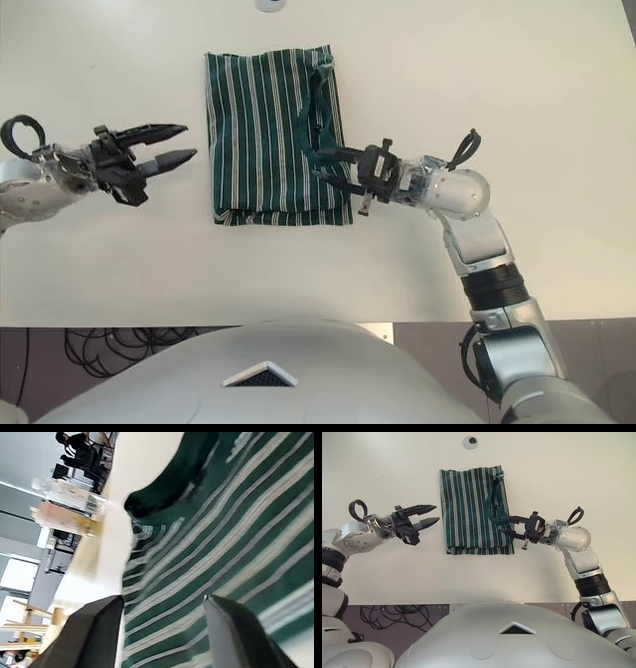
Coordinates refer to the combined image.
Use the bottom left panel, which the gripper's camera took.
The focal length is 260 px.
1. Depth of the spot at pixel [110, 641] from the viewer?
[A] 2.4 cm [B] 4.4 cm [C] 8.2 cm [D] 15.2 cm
C
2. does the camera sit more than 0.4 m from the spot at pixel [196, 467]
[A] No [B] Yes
A
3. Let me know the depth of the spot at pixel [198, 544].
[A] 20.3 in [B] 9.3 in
B
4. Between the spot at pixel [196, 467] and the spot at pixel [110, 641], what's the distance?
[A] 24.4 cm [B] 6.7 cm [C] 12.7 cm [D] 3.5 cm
A
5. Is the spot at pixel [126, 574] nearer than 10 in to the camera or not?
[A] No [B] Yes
A
